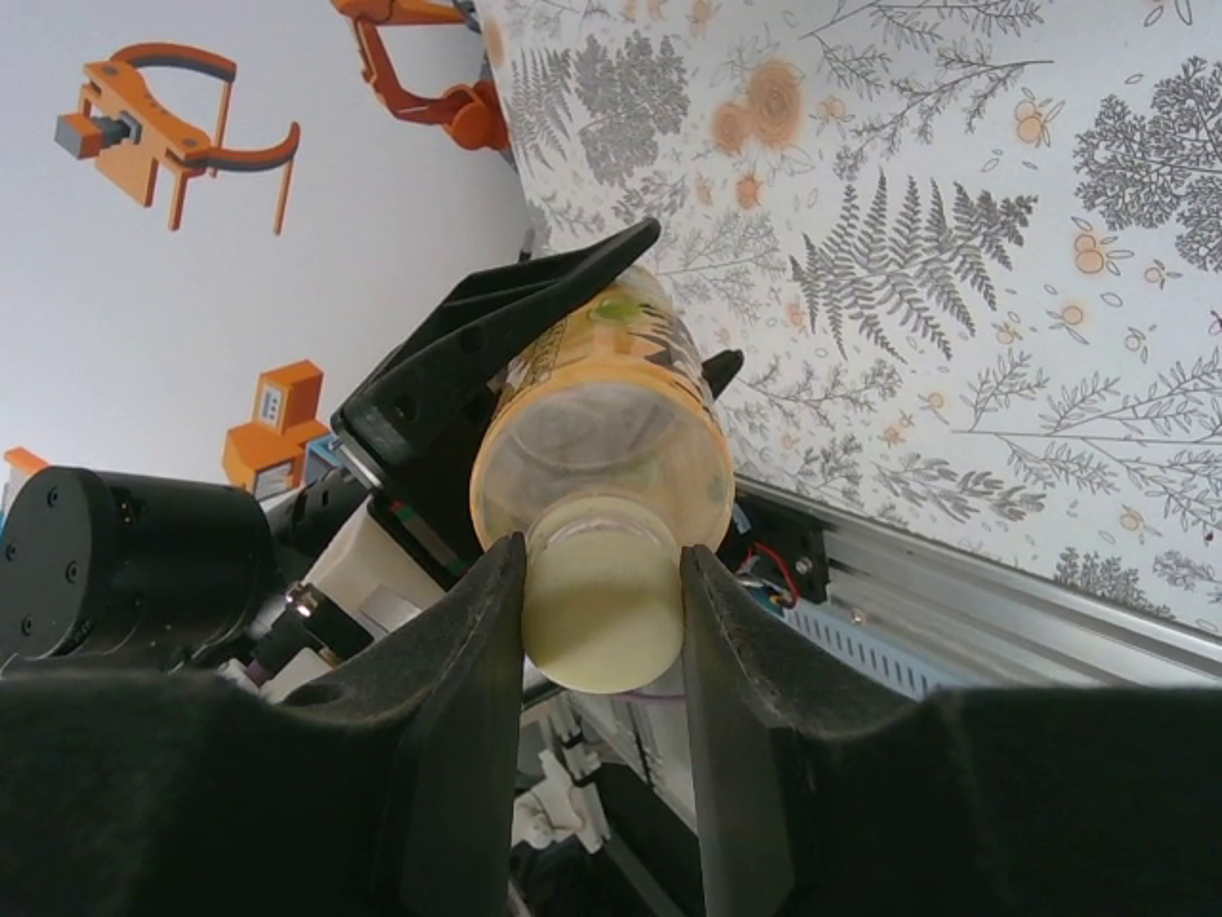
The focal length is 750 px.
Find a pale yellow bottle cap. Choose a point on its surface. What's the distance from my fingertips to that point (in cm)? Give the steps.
Where the fingertips would meet: pixel (605, 552), depth ≈ 14.9 cm
Pale yellow bottle cap: pixel (608, 612), depth ≈ 13.3 cm
Forward = object depth - fingertip depth = 13.3 - 14.9 = -1.6 cm
Right of the fingertips ≈ 0.1 cm
Down from the fingertips ≈ 0.9 cm
Distance = √(forward² + right² + down²) = √((-1.6)² + 0.1² + 0.9²) = 1.8 cm
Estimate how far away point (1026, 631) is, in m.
0.406
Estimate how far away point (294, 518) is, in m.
0.266
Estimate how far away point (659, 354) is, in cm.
18.7
